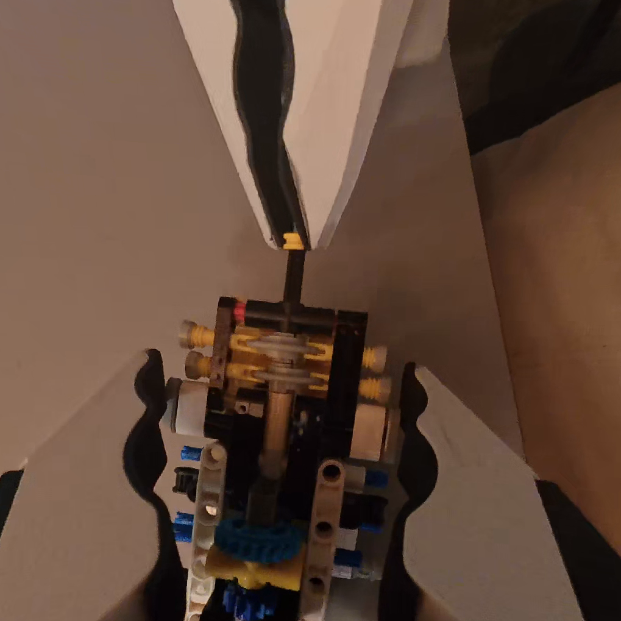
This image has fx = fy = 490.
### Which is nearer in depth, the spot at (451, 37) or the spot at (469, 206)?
Going with the spot at (469, 206).

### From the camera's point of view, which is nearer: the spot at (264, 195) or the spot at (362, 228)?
That's the spot at (264, 195).

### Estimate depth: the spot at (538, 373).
Close to 0.218 m.

